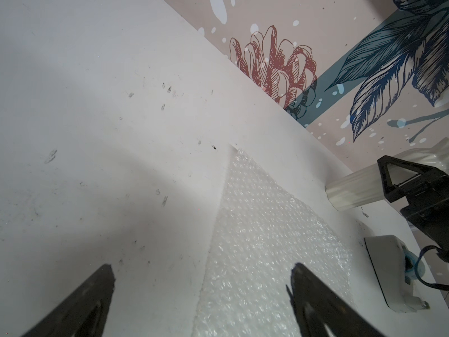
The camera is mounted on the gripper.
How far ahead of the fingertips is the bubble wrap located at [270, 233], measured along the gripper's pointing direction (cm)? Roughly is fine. The bubble wrap located at [270, 233]: 12 cm.
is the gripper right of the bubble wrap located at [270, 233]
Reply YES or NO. NO
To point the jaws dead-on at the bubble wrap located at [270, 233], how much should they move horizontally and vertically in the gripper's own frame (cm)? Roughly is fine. It's 9 cm to the right and 10 cm down in the gripper's frame.
